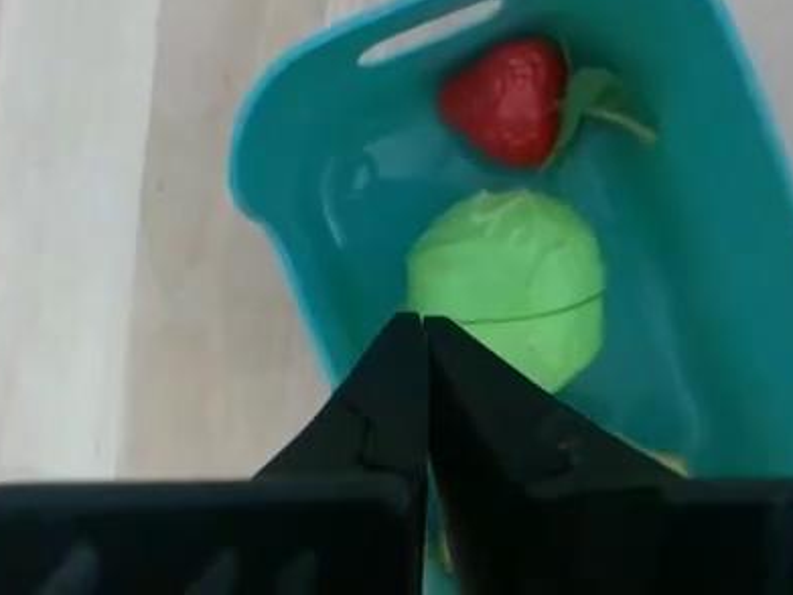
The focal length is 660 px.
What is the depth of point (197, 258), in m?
0.19
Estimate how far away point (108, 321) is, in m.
0.19
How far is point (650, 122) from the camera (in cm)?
15.7
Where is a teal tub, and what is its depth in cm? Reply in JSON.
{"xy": [721, 380], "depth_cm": 17.1}
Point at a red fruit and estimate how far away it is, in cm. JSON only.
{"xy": [499, 98], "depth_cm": 15.8}
